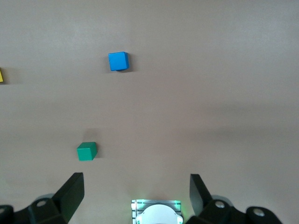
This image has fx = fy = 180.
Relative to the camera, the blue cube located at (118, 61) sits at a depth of 527 mm.
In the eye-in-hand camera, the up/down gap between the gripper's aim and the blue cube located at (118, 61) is 165 mm up.
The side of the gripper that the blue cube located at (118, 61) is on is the left.
